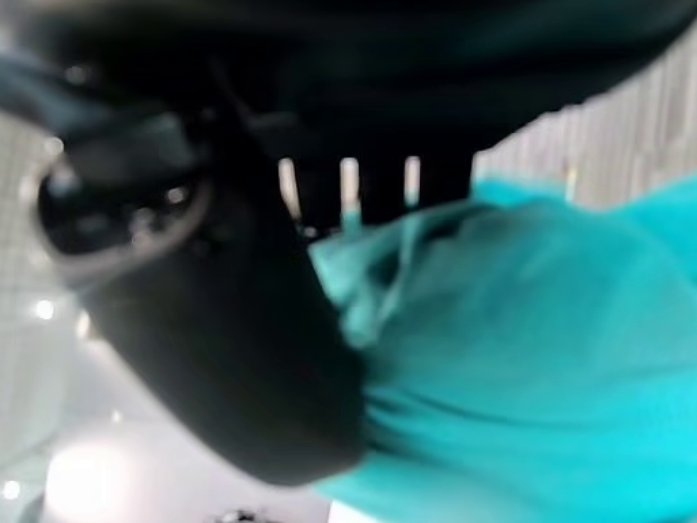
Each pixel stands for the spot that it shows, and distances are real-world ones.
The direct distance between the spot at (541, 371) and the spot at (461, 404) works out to 2 centimeters.
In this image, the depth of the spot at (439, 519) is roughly 10 centimeters.
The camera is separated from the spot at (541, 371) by 8 centimeters.
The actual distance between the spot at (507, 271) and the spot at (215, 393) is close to 6 centimeters.
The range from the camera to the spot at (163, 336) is 6 centimeters.
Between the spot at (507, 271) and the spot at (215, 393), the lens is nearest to the spot at (215, 393).
